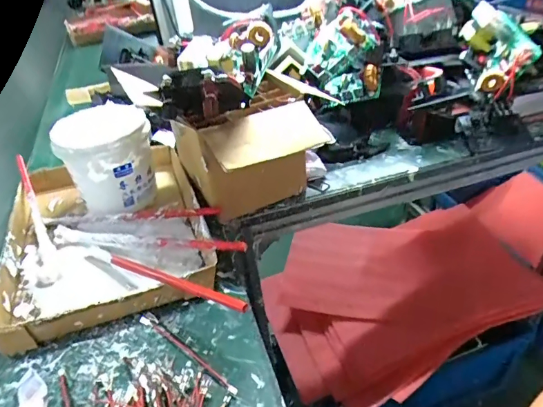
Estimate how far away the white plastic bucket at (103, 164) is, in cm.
58.6
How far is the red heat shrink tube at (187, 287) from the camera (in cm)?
43.5
